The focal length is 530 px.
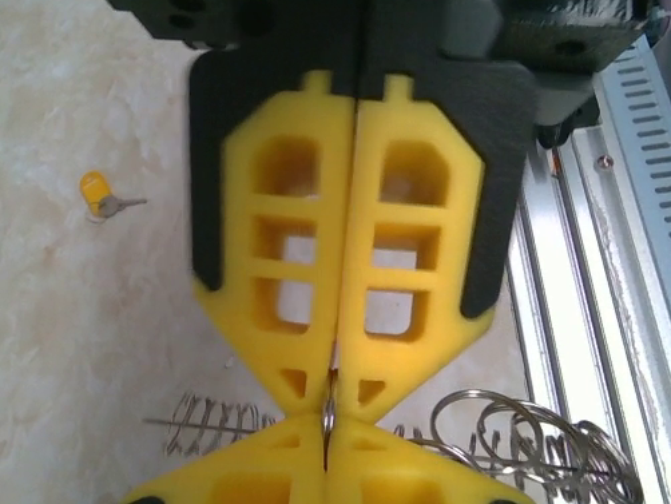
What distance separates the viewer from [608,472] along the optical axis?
300 millimetres

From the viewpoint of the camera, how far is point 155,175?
43.8 centimetres

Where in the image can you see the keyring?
(329, 417)

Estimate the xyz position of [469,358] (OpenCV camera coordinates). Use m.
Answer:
(0.086, 0.068, 0.337)

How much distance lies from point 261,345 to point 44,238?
1.374 ft

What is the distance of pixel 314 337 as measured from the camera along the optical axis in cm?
9.0

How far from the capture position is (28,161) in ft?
1.549

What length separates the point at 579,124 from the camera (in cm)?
37.5

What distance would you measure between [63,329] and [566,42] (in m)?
0.408

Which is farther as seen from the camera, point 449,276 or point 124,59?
point 124,59

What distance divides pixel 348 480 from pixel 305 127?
51 millimetres

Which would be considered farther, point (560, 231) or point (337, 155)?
point (560, 231)

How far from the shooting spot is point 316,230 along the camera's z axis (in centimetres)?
8.7

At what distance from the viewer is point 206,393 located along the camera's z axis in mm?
363

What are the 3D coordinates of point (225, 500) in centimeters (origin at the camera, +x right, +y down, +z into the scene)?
(-1.5, 3.4, 7.2)

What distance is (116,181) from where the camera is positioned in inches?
17.44

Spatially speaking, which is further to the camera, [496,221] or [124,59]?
[124,59]

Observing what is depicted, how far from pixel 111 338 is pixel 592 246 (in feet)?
1.142
